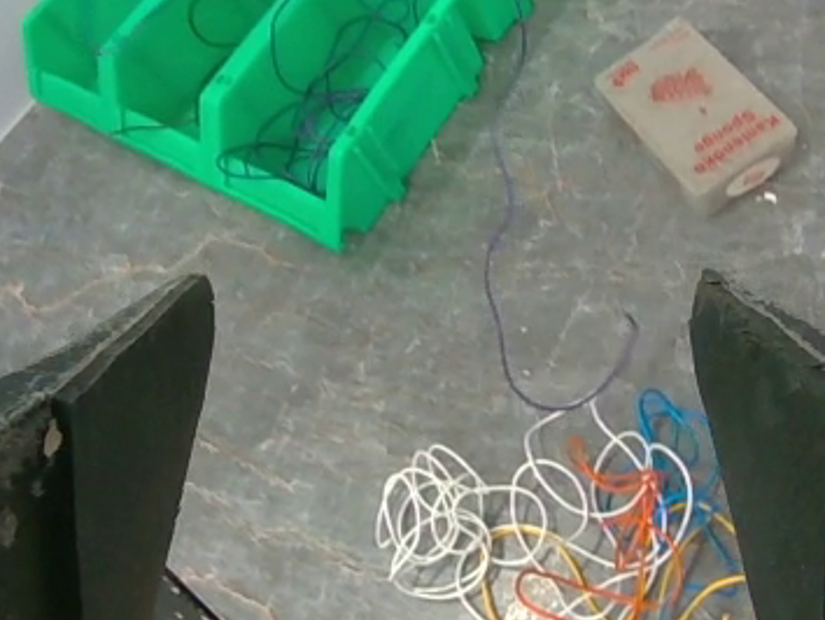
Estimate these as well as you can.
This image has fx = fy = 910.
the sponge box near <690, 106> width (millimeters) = 68
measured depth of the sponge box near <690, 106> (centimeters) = 52.2
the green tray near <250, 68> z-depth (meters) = 0.595
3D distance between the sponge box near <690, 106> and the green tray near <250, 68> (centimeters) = 28.1
